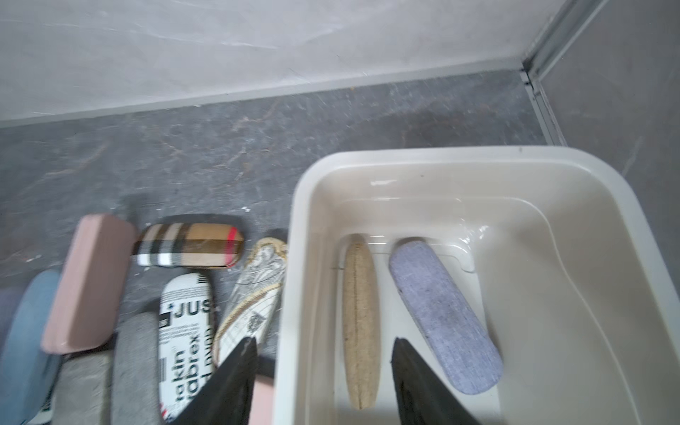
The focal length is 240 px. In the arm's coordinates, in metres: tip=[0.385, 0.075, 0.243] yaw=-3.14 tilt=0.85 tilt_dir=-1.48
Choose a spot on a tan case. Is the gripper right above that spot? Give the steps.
Tan case: pixel (360, 324)
Going straight down, the gripper lands at: (343, 329)
Gap right in the picture ≈ 0.018 m
Gap up in the picture ≈ 0.005 m
Picture right, in the arm's axes = (cos(yaw), sin(yaw)) = (cos(-3.14), sin(-3.14)) = (-1.000, -0.002)
Picture up, in the arm's axes = (-sin(yaw), cos(yaw)) = (0.002, -1.000)
Move = gap right * picture right + gap up * picture up = 0.018 * (-1.000, -0.002) + 0.005 * (0.002, -1.000) = (-0.018, -0.005) m
New position = tip + move = (0.385, 0.075) + (-0.018, -0.005) = (0.367, 0.070) m
Distance to move = sqrt((-0.018)^2 + (-0.005)^2) = 0.019 m
Lined up (within 0.02 m)? 0.019 < 0.02, so yes
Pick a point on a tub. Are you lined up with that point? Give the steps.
Tub: pixel (404, 154)
Going straight down, the gripper lands at: (343, 329)
Gap right in the picture ≈ 0.053 m
Gap up in the picture ≈ 0.119 m
Picture right, in the arm's axes = (cos(yaw), sin(yaw)) = (cos(-3.14), sin(-3.14)) = (-1.000, -0.002)
Picture up, in the arm's axes = (-sin(yaw), cos(yaw)) = (0.002, -1.000)
Move = gap right * picture right + gap up * picture up = 0.053 * (-1.000, -0.002) + 0.119 * (0.002, -1.000) = (-0.053, -0.119) m
New position = tip + move = (0.385, 0.075) + (-0.053, -0.119) = (0.332, -0.044) m
Distance to move = sqrt((-0.053)^2 + (-0.119)^2) = 0.130 m
Lined up (within 0.02 m)? 0.130 >= 0.02, so no
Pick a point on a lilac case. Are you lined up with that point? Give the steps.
Lilac case: pixel (446, 319)
Going straight down, the gripper lands at: (343, 329)
Gap right in the picture ≈ 0.109 m
Gap up in the picture ≈ 0.010 m
Picture right, in the arm's axes = (cos(yaw), sin(yaw)) = (cos(-3.14), sin(-3.14)) = (-1.000, -0.002)
Picture up, in the arm's axes = (-sin(yaw), cos(yaw)) = (0.002, -1.000)
Move = gap right * picture right + gap up * picture up = 0.109 * (-1.000, -0.002) + 0.010 * (0.002, -1.000) = (-0.109, -0.010) m
New position = tip + move = (0.385, 0.075) + (-0.109, -0.010) = (0.276, 0.065) m
Distance to move = sqrt((-0.109)^2 + (-0.010)^2) = 0.109 m
Lined up (within 0.02 m)? 0.109 >= 0.02, so no
